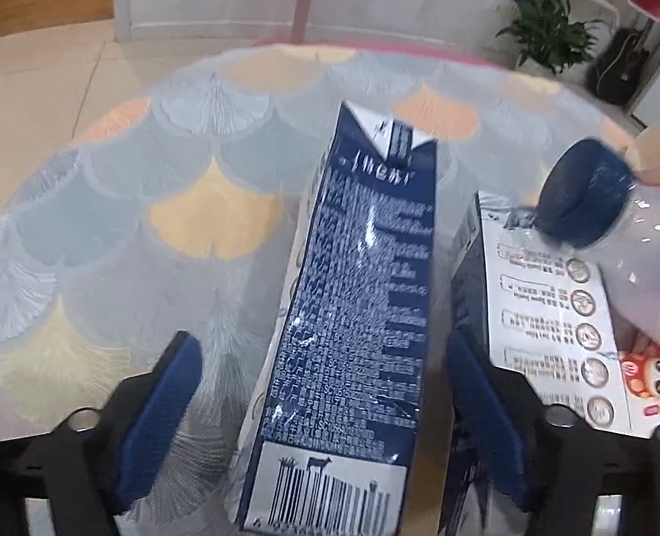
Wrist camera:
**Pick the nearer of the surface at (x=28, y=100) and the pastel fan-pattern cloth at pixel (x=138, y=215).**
the pastel fan-pattern cloth at pixel (x=138, y=215)

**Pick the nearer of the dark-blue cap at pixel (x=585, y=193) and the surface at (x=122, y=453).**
the surface at (x=122, y=453)

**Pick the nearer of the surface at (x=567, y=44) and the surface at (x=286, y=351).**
the surface at (x=286, y=351)

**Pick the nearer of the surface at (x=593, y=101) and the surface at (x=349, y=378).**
the surface at (x=349, y=378)

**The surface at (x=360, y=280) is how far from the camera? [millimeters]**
about 107 millimetres

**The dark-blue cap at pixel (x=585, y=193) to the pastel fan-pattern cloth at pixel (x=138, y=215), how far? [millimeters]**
about 172 millimetres

